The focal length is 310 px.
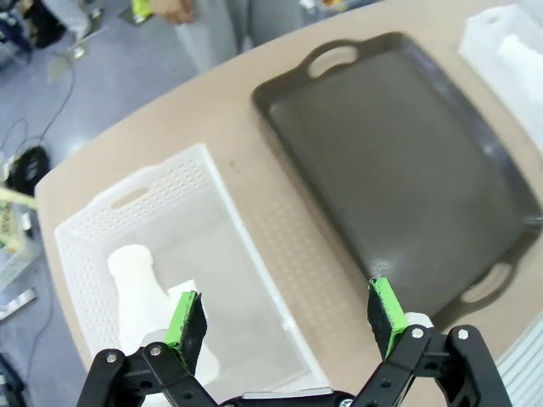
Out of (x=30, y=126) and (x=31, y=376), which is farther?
(x=30, y=126)

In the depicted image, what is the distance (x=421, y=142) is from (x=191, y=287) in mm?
352

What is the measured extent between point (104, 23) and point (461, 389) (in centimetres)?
276.9

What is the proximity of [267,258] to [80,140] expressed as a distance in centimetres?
168.7

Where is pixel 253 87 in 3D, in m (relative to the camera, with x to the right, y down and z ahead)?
(-0.026, -0.176, 0.429)

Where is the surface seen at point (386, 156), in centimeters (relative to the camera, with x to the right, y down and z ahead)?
(15.0, -6.6, 37.6)

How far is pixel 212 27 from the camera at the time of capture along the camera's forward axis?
706mm

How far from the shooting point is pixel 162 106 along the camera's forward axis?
1.429 feet

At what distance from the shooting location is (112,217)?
13.51 inches

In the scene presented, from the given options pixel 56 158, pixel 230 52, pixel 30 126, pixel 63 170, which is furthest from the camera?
pixel 30 126

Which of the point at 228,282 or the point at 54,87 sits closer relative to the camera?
the point at 228,282

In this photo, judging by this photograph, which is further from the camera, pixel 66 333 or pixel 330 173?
pixel 66 333

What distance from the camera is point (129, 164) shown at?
0.411m

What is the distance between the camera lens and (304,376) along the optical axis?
30.4cm

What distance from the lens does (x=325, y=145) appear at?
388 mm

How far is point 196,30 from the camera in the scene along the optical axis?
0.717m

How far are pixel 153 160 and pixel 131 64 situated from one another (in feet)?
5.569

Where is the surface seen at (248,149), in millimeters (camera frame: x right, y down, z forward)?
(-30, -76, 400)

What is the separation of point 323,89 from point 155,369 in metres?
0.413

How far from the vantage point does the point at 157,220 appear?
0.379 meters

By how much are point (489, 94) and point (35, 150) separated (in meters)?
2.165

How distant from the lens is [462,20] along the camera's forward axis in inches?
17.69

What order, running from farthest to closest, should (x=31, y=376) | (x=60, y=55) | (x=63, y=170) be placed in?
1. (x=60, y=55)
2. (x=31, y=376)
3. (x=63, y=170)
